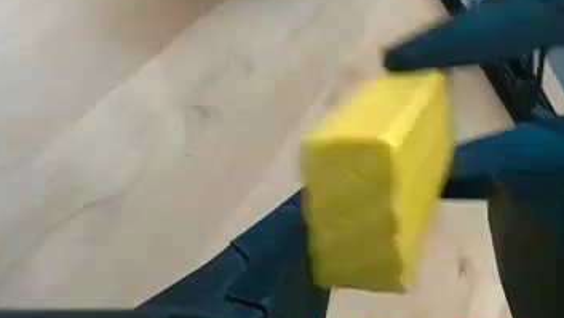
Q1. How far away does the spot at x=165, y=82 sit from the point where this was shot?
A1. 11.7 inches

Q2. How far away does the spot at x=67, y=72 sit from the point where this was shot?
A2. 10.4 inches

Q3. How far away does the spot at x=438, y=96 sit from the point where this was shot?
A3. 4.0 inches

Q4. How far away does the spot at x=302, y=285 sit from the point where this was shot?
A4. 3.0 inches

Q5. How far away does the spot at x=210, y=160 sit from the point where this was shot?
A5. 12.1 inches

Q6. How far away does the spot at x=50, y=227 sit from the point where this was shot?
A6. 9.8 inches

